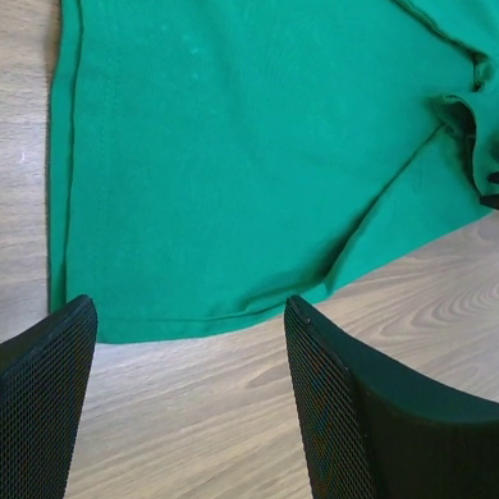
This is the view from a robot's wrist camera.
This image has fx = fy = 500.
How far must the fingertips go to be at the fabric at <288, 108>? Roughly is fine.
around 0.19 m
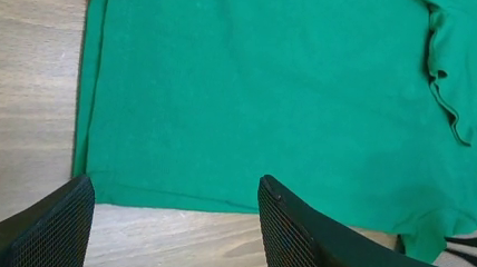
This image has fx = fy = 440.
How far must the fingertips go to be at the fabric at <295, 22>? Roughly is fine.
around 0.25 m
